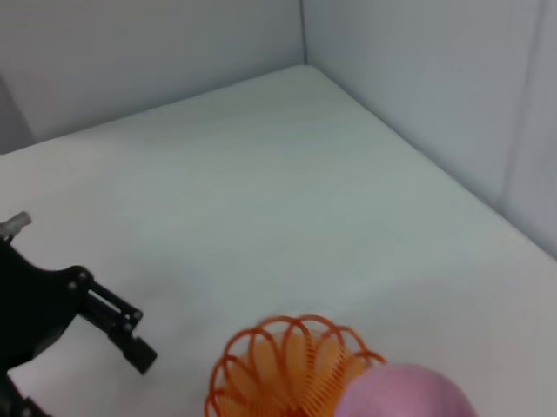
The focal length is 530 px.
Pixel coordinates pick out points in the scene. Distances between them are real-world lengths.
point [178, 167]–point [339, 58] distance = 10.1 inches
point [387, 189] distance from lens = 21.5 inches
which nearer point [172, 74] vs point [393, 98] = point [393, 98]
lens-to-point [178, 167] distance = 24.2 inches
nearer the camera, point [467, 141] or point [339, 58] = point [467, 141]
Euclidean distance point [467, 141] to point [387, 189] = 3.6 inches
